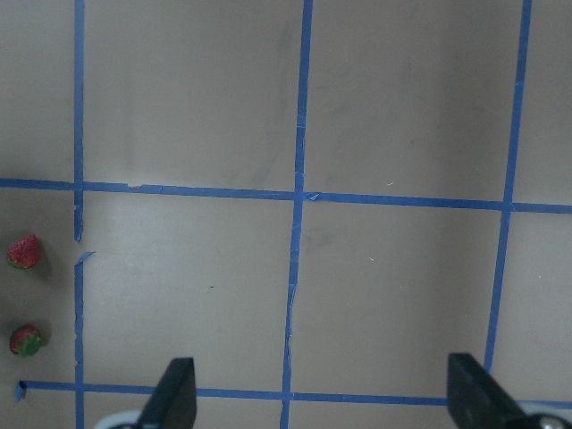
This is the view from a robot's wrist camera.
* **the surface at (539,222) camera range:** 46.8 centimetres
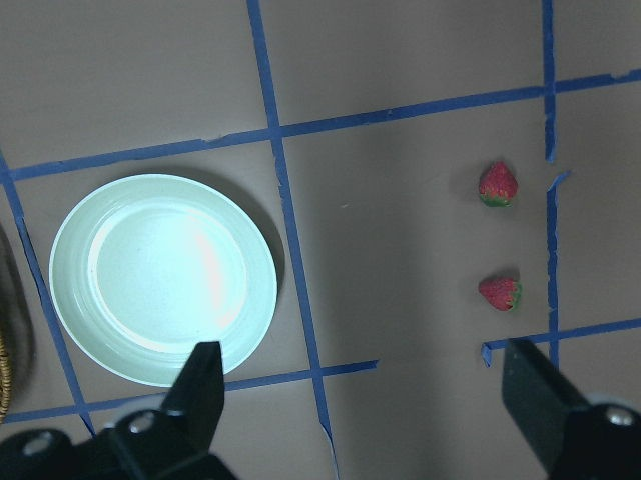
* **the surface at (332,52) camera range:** 38.2 centimetres
